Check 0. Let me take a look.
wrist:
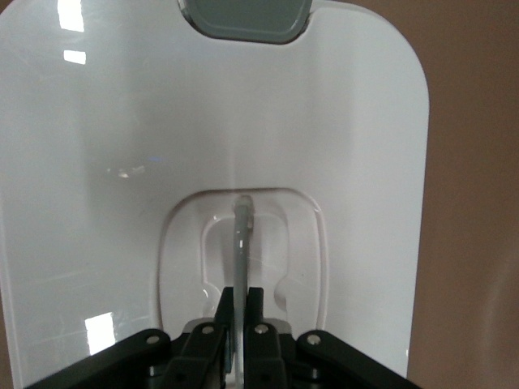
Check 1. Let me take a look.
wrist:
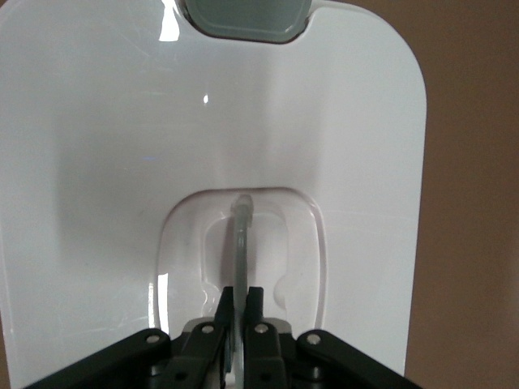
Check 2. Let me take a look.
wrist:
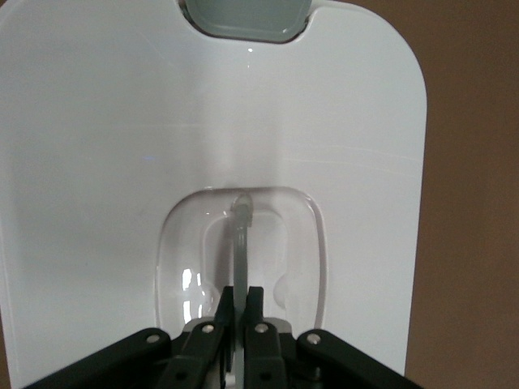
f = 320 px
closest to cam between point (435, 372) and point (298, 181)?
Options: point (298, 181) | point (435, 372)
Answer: point (298, 181)
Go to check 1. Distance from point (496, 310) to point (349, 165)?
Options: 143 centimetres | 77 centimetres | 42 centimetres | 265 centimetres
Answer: 42 centimetres
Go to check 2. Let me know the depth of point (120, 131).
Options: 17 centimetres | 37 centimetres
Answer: 17 centimetres
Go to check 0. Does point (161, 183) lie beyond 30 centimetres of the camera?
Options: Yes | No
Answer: No
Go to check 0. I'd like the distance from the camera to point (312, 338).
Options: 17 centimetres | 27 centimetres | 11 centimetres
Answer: 11 centimetres
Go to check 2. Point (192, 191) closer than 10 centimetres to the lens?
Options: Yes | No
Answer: No
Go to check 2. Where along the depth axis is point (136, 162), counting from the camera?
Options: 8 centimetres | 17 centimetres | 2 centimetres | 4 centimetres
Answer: 17 centimetres
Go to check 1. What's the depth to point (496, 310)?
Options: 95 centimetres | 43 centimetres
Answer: 43 centimetres
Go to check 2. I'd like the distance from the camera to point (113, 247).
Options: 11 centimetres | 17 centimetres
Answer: 17 centimetres
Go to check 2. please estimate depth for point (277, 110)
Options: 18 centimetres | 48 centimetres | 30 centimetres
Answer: 18 centimetres
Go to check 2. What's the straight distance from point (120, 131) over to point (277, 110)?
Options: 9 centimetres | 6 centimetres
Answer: 9 centimetres
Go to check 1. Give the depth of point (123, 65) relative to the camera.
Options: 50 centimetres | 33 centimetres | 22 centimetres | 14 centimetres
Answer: 14 centimetres
